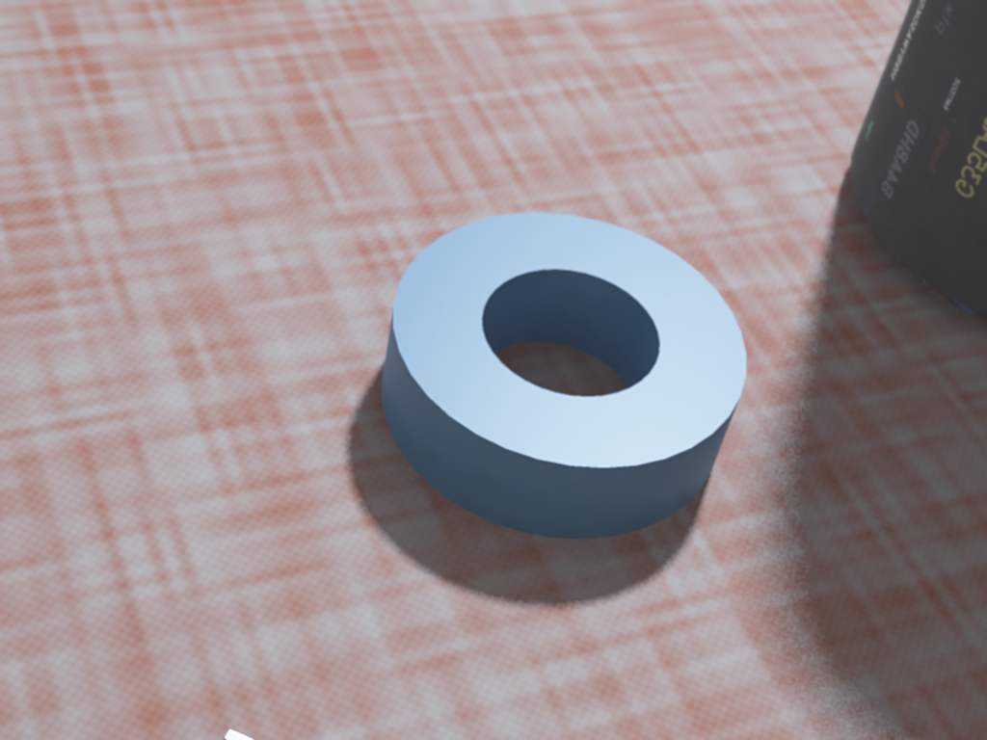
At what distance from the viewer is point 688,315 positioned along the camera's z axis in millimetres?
292

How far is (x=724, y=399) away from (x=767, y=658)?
0.04 meters

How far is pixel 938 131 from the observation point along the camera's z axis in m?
0.32

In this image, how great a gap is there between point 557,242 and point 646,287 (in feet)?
0.06

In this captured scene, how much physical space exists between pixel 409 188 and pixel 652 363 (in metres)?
0.07

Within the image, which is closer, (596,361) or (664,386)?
(664,386)

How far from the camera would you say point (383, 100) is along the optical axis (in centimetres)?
35.5

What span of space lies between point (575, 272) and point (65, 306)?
3.69 inches

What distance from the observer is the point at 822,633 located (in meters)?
0.27

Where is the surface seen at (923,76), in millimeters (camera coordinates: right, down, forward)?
(84, -57, 317)

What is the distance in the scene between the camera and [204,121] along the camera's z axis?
1.115 feet

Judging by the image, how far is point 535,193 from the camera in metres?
0.34

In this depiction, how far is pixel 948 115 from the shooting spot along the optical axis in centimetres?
31.1

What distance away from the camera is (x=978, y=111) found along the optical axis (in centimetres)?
30.5

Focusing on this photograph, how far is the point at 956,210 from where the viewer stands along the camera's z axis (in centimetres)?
31.8

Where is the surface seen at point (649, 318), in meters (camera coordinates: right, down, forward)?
(0.028, -0.009, 0.291)

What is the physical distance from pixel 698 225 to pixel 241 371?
10.6cm

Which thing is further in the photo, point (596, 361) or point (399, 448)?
point (596, 361)

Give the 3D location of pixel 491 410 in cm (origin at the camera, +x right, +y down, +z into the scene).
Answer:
(0.0, 0.7, 26.8)
